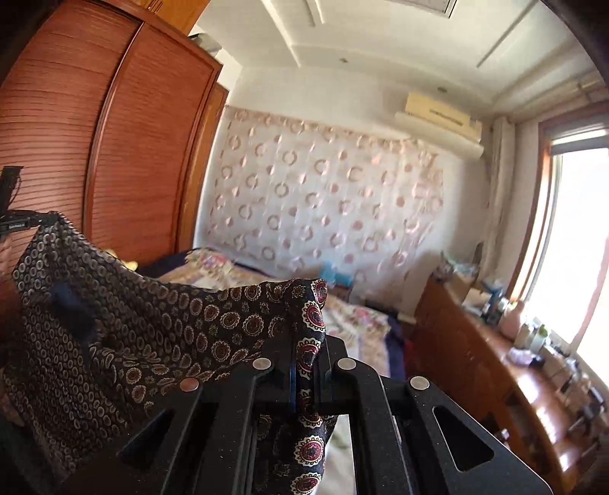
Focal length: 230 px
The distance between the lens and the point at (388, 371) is 3.6 feet.
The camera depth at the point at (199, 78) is 4.0 feet.
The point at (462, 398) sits 2.9 feet from the camera.
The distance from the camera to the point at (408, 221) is 6.7 feet.
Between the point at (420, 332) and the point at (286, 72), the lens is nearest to the point at (420, 332).
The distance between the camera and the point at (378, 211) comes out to 6.9 feet.
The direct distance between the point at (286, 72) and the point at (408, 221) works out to 6.5 feet.
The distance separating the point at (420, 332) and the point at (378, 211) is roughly 3.7 feet.
